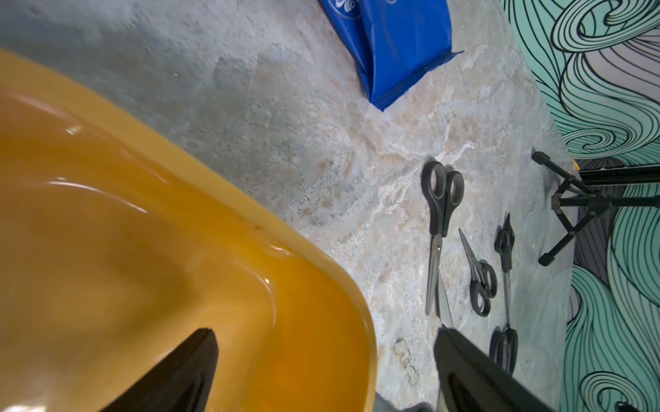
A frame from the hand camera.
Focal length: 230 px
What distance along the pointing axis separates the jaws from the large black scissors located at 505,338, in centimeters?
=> Something like 15.2 cm.
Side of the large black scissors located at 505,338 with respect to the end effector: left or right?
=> For the large black scissors located at 505,338, it's right.
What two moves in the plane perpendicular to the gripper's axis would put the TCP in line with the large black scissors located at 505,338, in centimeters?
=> To center the large black scissors located at 505,338 on the tool axis, the gripper moves 25.5 cm to the right and 21.1 cm down.
